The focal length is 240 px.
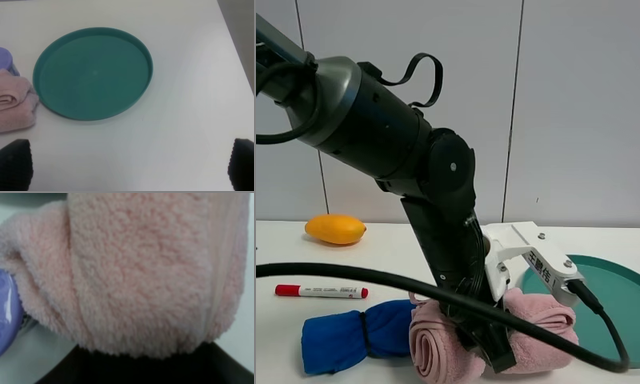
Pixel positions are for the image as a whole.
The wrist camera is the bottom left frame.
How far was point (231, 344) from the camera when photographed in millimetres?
187

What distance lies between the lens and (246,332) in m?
0.188

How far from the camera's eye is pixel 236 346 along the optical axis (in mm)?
187

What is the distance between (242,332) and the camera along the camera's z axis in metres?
0.187

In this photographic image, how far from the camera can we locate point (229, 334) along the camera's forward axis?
0.612 feet

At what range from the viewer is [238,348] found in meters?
0.187
